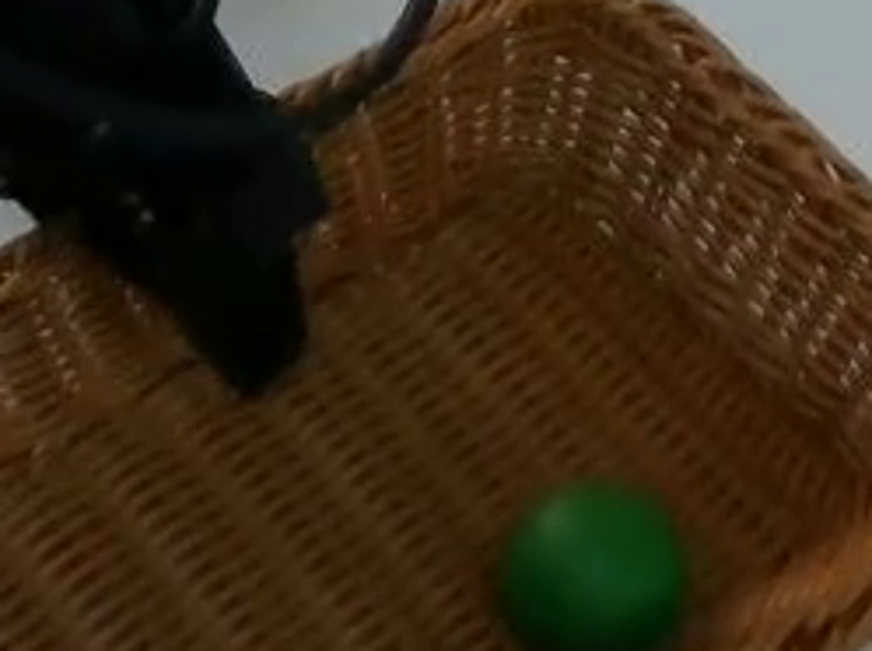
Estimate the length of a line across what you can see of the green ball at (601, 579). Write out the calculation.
Actual size ~ 4.4 cm
Opposite edges: (499, 579), (688, 579)
Size in the image = 688 - 499 = 189 px
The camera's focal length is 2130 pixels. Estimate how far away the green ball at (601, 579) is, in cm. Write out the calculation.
Distance from the camera = focal length * actual size / size in the image = 2130 * 4.4 / 189 = 49.6 cm
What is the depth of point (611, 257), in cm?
59.0
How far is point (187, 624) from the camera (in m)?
0.517
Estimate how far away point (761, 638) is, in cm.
47.4
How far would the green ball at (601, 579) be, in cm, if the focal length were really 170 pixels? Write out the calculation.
Distance from the camera = focal length * actual size / size in the image = 170 * 4.4 / 189 = 4.0 cm
